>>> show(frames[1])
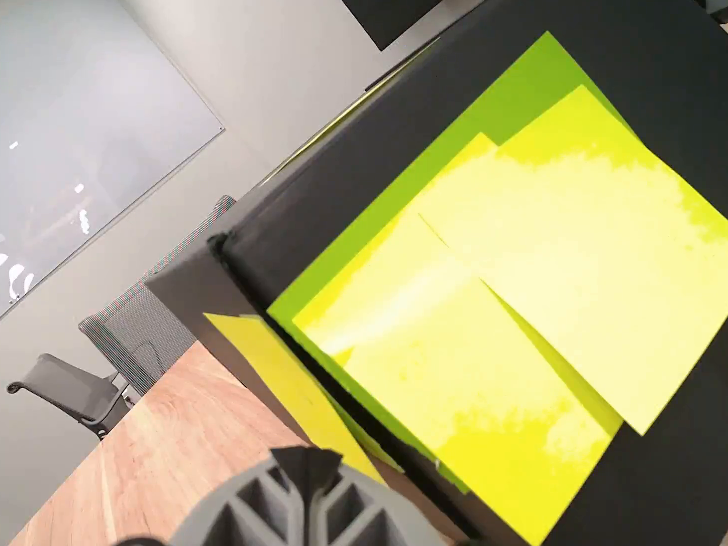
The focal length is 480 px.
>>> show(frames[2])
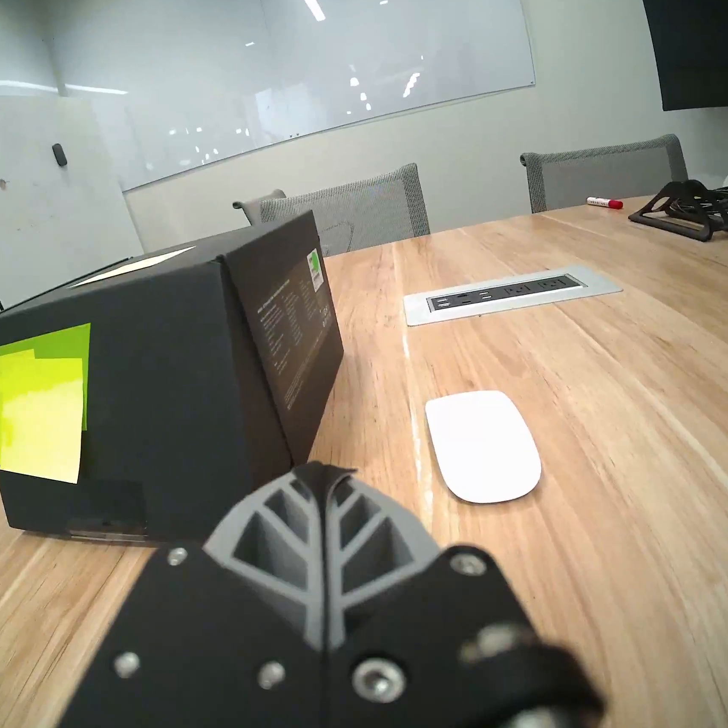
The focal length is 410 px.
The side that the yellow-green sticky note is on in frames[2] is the left.
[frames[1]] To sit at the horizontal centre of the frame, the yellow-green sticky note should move left.
